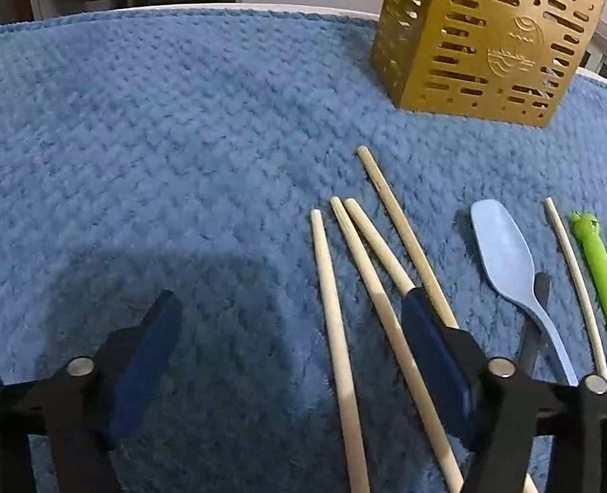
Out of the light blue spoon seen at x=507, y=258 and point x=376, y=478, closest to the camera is point x=376, y=478.
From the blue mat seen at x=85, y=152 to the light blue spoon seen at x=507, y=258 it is 0.232 metres.
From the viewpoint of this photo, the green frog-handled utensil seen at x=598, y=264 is 0.164 metres away.
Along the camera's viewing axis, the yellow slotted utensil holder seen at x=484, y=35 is 0.181 metres out.
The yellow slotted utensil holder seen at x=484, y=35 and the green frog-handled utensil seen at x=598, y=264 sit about 0.159 metres from each other.
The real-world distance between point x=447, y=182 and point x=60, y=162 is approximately 0.221 metres.
